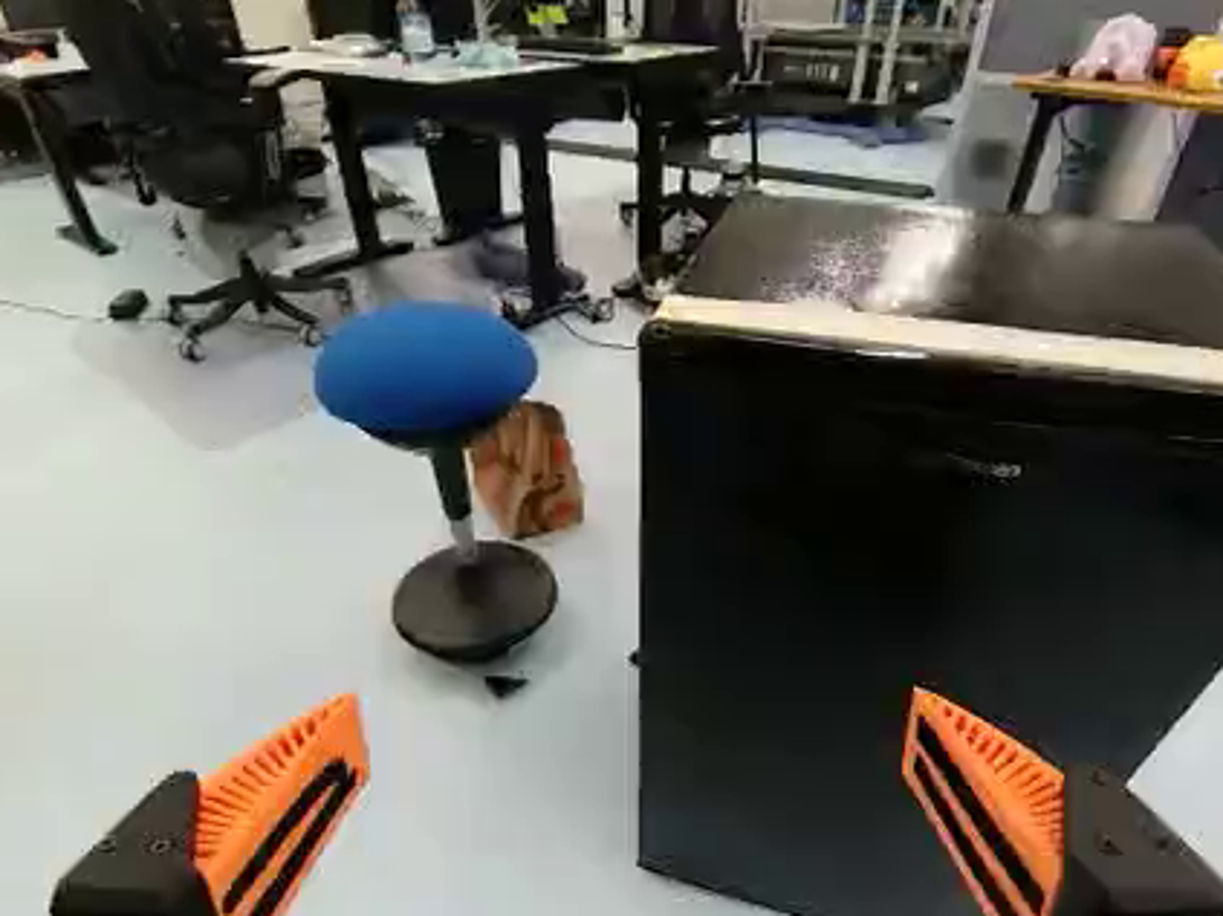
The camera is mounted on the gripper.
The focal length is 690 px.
Guess the length of the fridge located at (917, 608).
~928 mm
How far into the scene is the brown paper bag located at (527, 466), counting from the camera?
~1431 mm
What's the depth of the fridge located at (917, 608) in this frame?
~552 mm
what is distance of the blue stool located at (429, 377) to the camera
~894 mm
